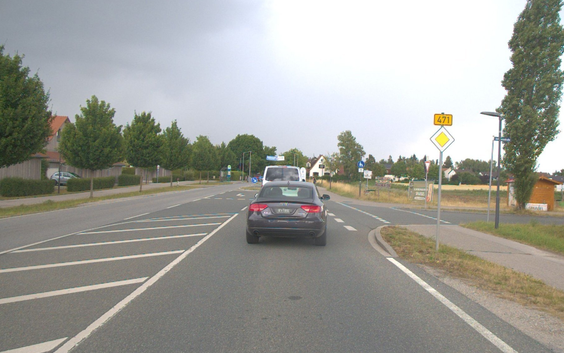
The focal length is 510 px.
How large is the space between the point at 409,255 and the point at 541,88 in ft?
78.2

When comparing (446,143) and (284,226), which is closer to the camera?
(284,226)

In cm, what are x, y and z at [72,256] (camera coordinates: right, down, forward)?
(-386, 140, 944)

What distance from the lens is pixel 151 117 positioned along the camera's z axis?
1873 inches

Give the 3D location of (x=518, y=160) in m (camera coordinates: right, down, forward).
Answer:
(14.26, -0.89, 30.27)

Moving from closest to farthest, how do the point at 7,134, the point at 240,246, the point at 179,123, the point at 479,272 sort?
the point at 479,272, the point at 240,246, the point at 7,134, the point at 179,123

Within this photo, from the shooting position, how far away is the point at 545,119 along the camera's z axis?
98.9ft

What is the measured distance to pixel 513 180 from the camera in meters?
31.5

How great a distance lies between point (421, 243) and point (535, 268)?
8.28 ft

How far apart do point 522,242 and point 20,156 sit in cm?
2120

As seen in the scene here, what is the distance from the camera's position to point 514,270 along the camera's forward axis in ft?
29.8

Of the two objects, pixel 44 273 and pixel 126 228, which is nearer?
pixel 44 273

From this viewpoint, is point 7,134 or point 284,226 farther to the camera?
point 7,134

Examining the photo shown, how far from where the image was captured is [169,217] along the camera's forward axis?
18.1 metres

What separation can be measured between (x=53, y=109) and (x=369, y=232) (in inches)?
712

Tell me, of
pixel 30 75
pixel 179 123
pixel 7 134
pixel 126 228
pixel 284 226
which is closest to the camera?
pixel 284 226

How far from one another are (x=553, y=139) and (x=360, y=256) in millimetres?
24951

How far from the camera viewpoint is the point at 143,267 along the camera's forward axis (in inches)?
331

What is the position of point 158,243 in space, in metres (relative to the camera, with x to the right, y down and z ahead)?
(-2.77, 1.42, 11.42)

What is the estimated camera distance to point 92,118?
34958 mm

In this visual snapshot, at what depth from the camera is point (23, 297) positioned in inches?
250

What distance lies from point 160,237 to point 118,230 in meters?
2.33

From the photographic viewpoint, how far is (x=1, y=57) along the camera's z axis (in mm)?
23599
